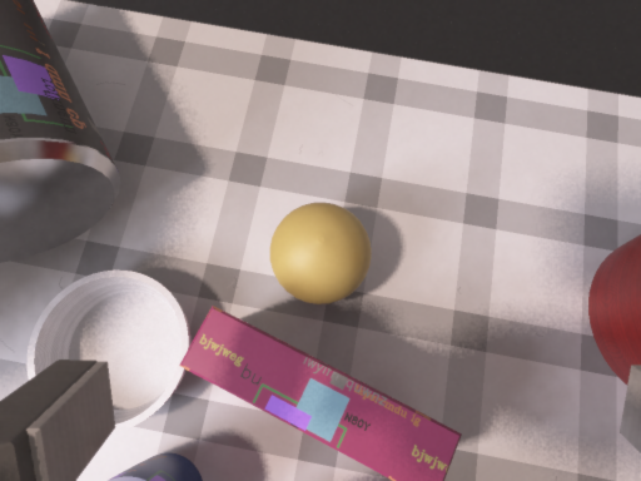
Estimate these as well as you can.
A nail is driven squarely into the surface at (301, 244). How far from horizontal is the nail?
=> 68 degrees
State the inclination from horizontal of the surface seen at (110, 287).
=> 75 degrees
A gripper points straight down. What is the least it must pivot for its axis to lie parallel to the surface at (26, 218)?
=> 0 degrees
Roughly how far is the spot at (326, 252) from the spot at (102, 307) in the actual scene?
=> 10.0 cm
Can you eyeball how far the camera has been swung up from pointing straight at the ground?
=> 15 degrees
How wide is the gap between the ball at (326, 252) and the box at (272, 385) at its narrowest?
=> 1.7 cm
